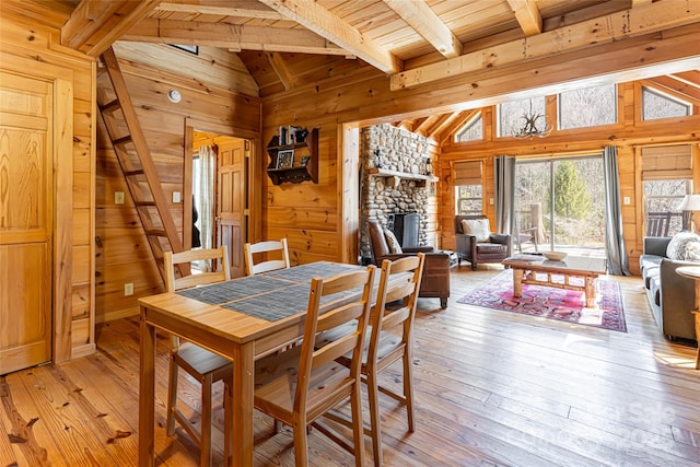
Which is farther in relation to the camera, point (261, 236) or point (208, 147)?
point (208, 147)

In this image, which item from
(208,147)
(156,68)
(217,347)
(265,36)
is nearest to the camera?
(217,347)

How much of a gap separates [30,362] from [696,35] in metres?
5.09

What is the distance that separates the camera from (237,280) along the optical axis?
1.96 metres

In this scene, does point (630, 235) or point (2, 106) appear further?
point (630, 235)

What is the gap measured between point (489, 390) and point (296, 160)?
125 inches

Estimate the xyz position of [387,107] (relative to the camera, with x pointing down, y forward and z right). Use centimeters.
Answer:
(-130, 354, 39)

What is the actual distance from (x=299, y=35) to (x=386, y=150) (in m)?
3.11

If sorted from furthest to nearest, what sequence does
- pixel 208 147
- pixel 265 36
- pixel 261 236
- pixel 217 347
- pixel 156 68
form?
pixel 208 147 > pixel 261 236 > pixel 156 68 > pixel 265 36 > pixel 217 347

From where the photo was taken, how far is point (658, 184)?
5.95m

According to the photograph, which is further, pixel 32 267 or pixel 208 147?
pixel 208 147

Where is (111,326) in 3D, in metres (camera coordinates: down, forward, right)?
(0.90, 3.30, -2.31)

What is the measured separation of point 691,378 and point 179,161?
487cm

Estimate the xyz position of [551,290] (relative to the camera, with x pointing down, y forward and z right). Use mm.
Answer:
(791, 4750, 2806)

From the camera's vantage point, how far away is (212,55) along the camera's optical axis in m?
4.14

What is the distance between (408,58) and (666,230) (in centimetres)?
576

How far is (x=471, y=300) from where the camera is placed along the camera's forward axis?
4312 mm

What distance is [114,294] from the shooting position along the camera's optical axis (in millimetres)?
3463

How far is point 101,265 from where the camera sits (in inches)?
132

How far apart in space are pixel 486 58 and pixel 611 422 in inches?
109

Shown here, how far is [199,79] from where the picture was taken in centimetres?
402

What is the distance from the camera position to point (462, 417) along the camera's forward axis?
1.91 m

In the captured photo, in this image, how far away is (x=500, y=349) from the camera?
2846 mm
